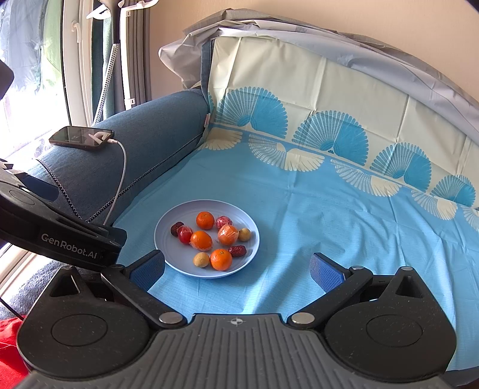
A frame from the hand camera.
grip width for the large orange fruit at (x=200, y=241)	4 cm
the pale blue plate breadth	20 cm
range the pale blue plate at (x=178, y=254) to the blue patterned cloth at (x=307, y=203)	34 cm
